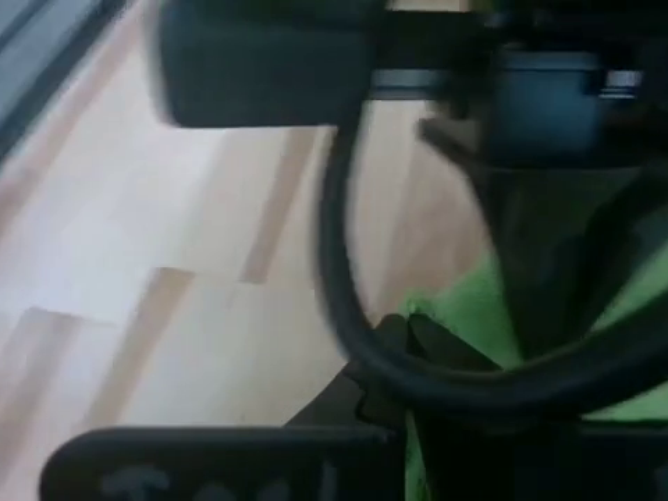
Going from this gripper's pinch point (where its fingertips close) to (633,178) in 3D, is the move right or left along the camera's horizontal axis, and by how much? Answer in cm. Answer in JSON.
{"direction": "right", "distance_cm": 4.2}

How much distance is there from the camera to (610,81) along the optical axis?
0.261 ft

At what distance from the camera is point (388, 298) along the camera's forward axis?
0.16 m

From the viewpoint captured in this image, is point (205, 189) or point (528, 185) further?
point (205, 189)

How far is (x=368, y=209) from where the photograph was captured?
177mm

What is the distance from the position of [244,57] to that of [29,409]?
0.485 feet

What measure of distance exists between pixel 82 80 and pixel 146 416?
0.592 ft

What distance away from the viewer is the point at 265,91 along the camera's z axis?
0.07 m

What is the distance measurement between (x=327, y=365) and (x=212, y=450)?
0.380 ft

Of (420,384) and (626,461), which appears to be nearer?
(626,461)

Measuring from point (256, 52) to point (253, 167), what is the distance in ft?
0.44

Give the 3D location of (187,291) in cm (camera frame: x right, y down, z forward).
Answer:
(-5.3, 1.5, 16.8)

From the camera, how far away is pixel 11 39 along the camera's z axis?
262 mm

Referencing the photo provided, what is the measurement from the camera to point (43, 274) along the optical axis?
0.588 ft

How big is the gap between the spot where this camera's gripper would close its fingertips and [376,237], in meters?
0.07

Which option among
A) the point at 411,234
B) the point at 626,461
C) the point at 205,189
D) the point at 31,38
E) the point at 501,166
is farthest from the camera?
the point at 31,38

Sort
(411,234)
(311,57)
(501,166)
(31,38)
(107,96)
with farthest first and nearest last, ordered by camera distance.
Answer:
(31,38) > (107,96) > (411,234) > (501,166) > (311,57)

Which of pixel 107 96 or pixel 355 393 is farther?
pixel 107 96

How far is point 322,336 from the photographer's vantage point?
0.15 m

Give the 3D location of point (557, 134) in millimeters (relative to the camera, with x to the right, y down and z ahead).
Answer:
(43, -23, 85)

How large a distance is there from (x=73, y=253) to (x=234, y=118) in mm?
146

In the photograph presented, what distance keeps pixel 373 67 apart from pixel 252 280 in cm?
11.4

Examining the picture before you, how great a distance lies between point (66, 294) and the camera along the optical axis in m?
0.17

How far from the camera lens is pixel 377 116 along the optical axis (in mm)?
202

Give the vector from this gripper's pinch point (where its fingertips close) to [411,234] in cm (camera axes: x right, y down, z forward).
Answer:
(1.2, -2.5, 6.1)

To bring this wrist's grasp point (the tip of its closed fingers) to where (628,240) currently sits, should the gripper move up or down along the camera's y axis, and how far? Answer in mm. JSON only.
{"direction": "up", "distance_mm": 21}

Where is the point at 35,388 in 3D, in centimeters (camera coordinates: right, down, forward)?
(-10.0, 4.7, 15.6)
